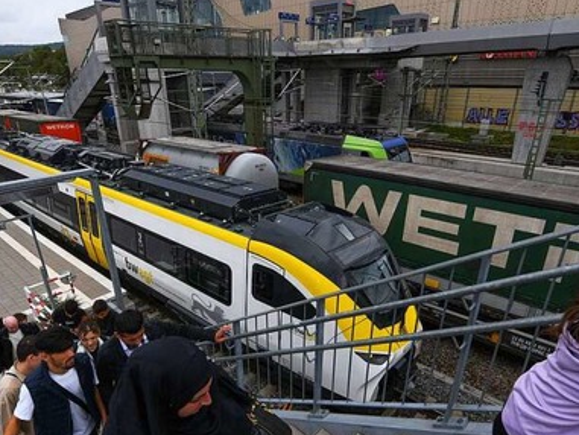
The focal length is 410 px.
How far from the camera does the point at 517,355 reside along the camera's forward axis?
7.07 metres

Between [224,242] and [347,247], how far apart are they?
210 cm

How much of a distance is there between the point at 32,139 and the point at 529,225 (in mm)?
15515

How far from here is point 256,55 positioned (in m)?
18.1

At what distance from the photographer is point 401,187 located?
8.49 m

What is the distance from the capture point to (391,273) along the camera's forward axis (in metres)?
6.35

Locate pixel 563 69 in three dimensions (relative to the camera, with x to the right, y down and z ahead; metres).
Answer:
(9.84, -5.24, 15.50)

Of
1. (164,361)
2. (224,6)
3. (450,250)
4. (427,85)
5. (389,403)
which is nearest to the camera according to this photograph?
(164,361)

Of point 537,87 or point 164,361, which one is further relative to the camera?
point 537,87

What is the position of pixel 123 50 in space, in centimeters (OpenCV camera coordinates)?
(-575, -567, 1455)

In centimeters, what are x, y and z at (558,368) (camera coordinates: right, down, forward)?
(119, 68, 177)

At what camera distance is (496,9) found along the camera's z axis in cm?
3084

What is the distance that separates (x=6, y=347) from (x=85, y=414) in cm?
258

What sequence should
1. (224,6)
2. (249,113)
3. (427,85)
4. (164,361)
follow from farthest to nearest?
(224,6) → (427,85) → (249,113) → (164,361)

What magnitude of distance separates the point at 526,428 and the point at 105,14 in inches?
2586

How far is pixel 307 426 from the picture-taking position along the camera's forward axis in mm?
3894

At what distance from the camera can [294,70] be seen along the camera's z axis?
88.4 ft

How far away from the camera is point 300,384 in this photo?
20.5 ft

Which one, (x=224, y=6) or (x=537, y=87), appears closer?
(x=537, y=87)

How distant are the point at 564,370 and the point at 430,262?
6757 millimetres

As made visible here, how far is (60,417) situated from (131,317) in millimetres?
883

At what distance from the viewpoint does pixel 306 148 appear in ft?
57.6

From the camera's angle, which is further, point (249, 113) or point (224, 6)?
point (224, 6)
